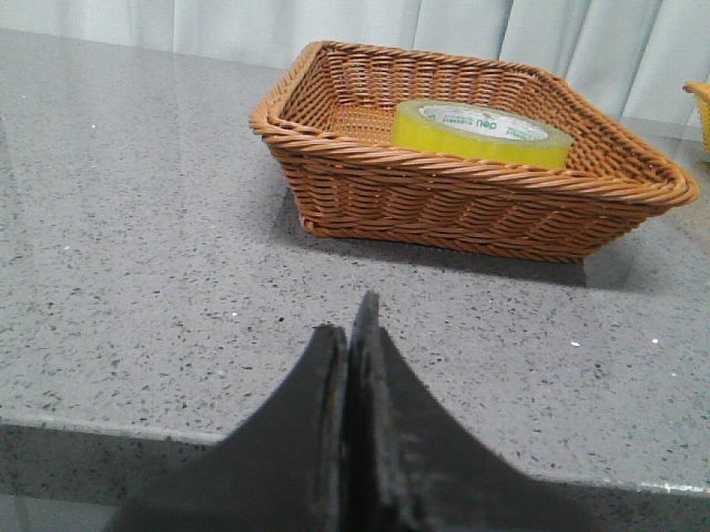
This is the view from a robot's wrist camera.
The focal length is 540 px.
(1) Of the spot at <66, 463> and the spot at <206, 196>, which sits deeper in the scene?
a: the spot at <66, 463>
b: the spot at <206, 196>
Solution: b
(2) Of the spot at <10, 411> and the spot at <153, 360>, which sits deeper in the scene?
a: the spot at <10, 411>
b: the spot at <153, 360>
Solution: b
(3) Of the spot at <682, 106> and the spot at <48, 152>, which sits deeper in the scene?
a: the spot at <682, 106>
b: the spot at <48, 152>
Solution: a
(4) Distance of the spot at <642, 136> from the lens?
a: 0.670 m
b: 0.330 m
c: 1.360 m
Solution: a
